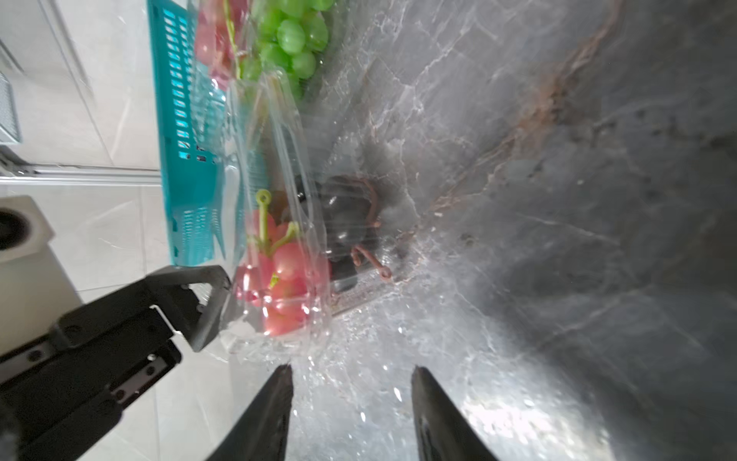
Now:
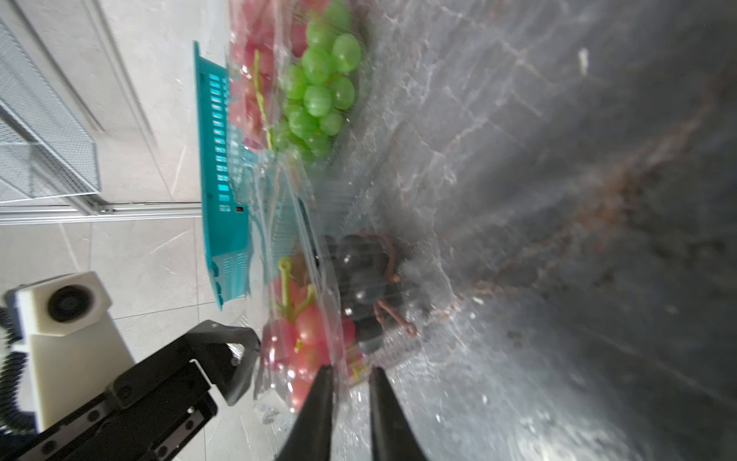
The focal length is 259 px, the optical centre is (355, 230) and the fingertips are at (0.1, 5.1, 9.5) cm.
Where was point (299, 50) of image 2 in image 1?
out of view
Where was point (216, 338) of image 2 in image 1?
[179, 279]
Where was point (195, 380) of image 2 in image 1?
[155, 326]
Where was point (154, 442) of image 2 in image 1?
[110, 383]
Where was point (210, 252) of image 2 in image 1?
[170, 200]
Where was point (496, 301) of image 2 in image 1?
[453, 211]
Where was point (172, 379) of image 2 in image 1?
[128, 323]
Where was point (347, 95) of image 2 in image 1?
[321, 36]
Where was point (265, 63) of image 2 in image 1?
out of view
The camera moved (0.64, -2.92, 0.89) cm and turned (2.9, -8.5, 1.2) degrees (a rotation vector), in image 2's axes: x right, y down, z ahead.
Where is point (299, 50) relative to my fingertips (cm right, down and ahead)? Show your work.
Match in image 1: out of view, so can't triangulate
Estimated depth: about 16.3 cm
Right of the camera: about -3.5 cm
Down from the camera: about -10.6 cm
Offset = (right, down, depth) - fingertips = (-3.5, -10.6, 16.3) - (0.1, 5.1, 9.5) = (-3.6, -15.7, 6.8) cm
If I closed now, would that point be between the fingertips? no
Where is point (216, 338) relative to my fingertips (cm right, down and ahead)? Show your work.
Match in image 1: (179, 279)
Lens distortion: small, but non-square pixels can throw off triangulation
Estimated depth: about 19.6 cm
Right of the camera: about -10.5 cm
Down from the camera: about 7.6 cm
Offset = (right, down, depth) - fingertips = (-10.5, 7.6, 19.6) - (0.1, 5.1, 9.5) = (-10.6, 2.5, 10.1) cm
If I closed now, would that point be between the fingertips? no
